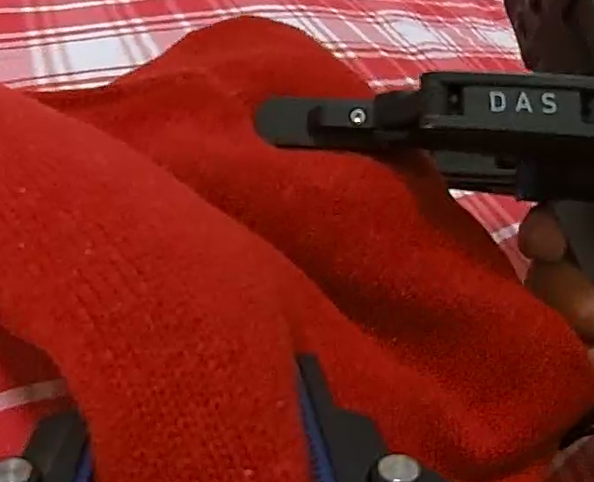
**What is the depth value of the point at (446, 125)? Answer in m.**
Somewhere near 0.139 metres.

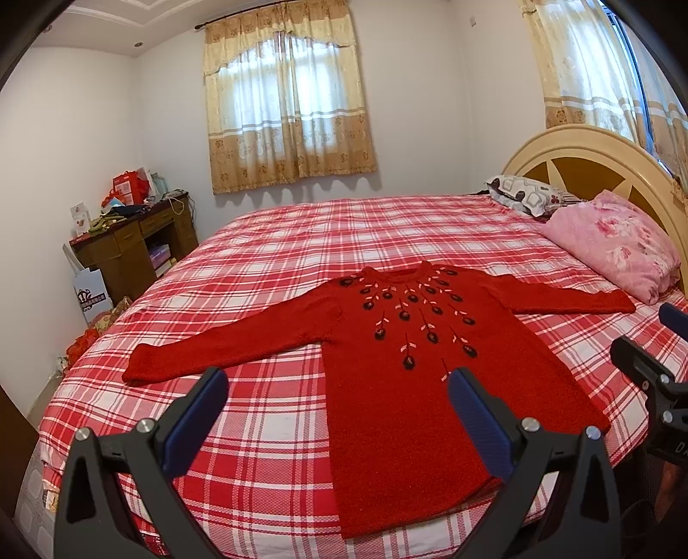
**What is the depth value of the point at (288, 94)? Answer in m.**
Somewhere near 1.769 metres.

